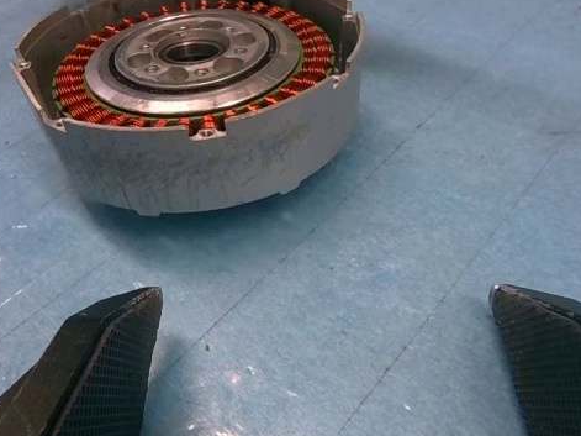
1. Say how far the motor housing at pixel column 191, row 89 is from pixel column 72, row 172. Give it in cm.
The distance separating the motor housing at pixel column 191, row 89 and pixel column 72, row 172 is roughly 3.7 cm.
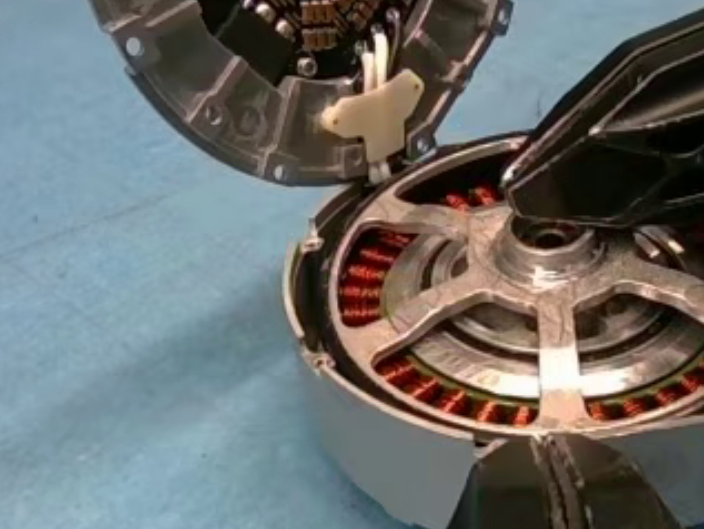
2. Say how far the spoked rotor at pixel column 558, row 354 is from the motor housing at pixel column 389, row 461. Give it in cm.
The distance separating the spoked rotor at pixel column 558, row 354 and the motor housing at pixel column 389, row 461 is roughly 3.1 cm.
